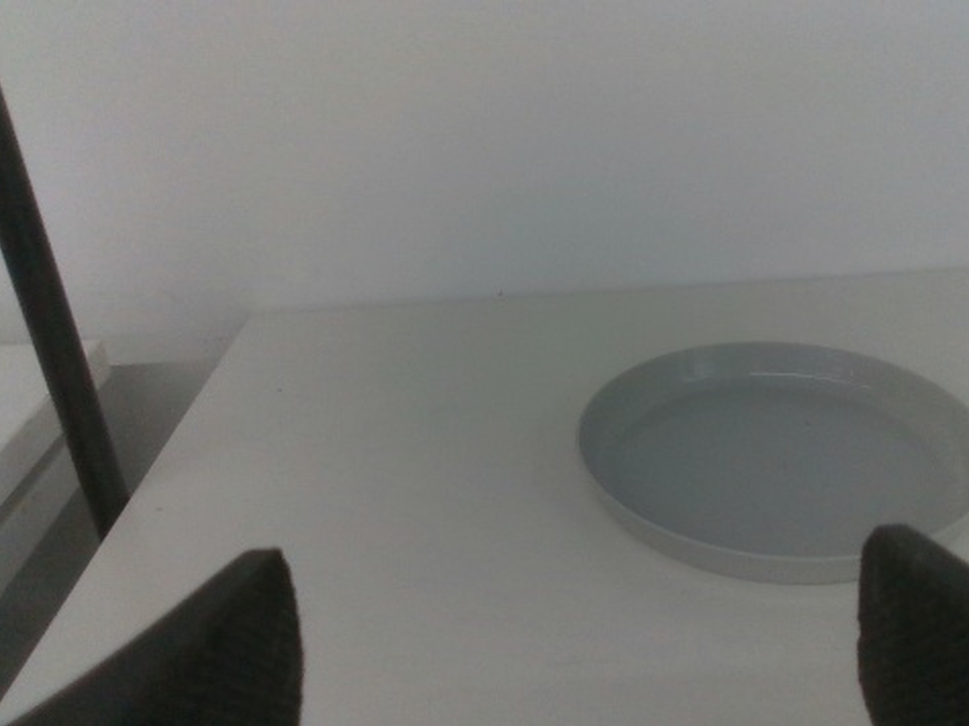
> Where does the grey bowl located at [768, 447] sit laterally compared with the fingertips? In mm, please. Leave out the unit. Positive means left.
-100
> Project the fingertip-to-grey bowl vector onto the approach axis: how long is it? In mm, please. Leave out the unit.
305
